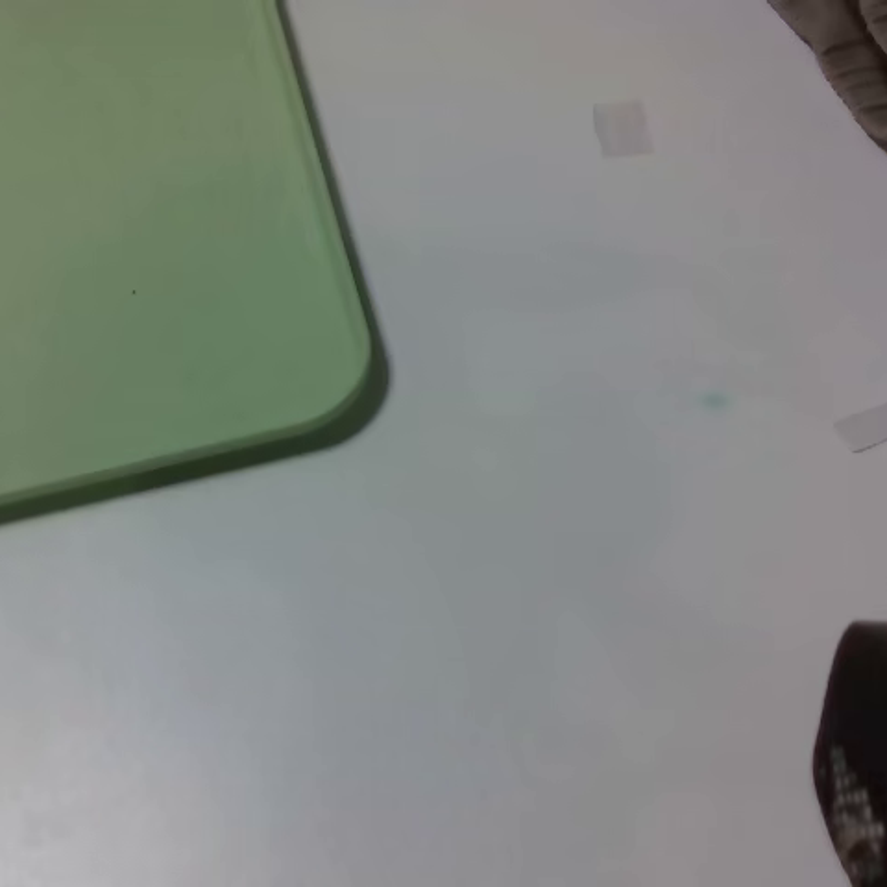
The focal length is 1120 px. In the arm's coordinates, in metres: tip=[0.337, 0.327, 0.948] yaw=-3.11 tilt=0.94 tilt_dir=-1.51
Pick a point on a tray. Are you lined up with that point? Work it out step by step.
Tray: pixel (36, 268)
Spot straight below the gripper: below the picture
Gap right in the picture ≈ -0.121 m
Gap up in the picture ≈ 0.255 m
Picture right, in the arm's axes = (cos(yaw), sin(yaw)) = (cos(-3.11), sin(-3.11)) = (-1.000, -0.032)
Picture up, in the arm's axes = (-sin(yaw), cos(yaw)) = (0.032, -1.000)
Move = gap right × picture right + gap up × picture up = -0.121 × (-1.000, -0.032) + 0.255 × (0.032, -1.000) = (0.129, -0.251) m
Target = tip + move = (0.337, 0.327) + (0.129, -0.251) = (0.466, 0.076) m
Length of the move = √(0.129² + (-0.251)²) = 0.282 m
Lined up (within 0.02 m)? 0.282 ≥ 0.02, so no
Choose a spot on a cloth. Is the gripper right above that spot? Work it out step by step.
Cloth: pixel (849, 32)
Spot straight below the gripper: below the picture
Gap right in the picture ≈ 0.201 m
Gap up in the picture ≈ 0.328 m
Picture right, in the arm's axes = (cos(yaw), sin(yaw)) = (cos(-3.11), sin(-3.11)) = (-1.000, -0.032)
Picture up, in the arm's axes = (-sin(yaw), cos(yaw)) = (0.032, -1.000)
Move = gap right × picture right + gap up × picture up = 0.201 × (-1.000, -0.032) + 0.328 × (0.032, -1.000) = (-0.191, -0.334) m
Target = tip + move = (0.337, 0.327) + (-0.191, -0.334) = (0.146, -0.007) m
Length of the move = √((-0.191)² + (-0.334)²) = 0.385 m
Lined up (within 0.02 m)? 0.385 ≥ 0.02, so no
